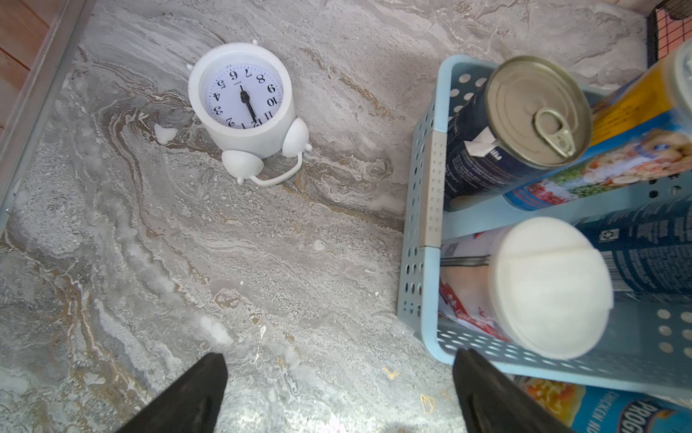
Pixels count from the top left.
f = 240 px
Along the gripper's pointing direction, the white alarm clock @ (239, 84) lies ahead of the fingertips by 19 centimeters.
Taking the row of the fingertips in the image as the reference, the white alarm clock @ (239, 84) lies above it.
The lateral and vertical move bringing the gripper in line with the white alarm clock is 9 centimeters to the left and 9 centimeters up.
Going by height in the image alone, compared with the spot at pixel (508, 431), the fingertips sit higher.
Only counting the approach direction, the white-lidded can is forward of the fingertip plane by 3 centimeters.
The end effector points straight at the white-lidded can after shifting 9 centimeters to the right and 1 centimeter up.
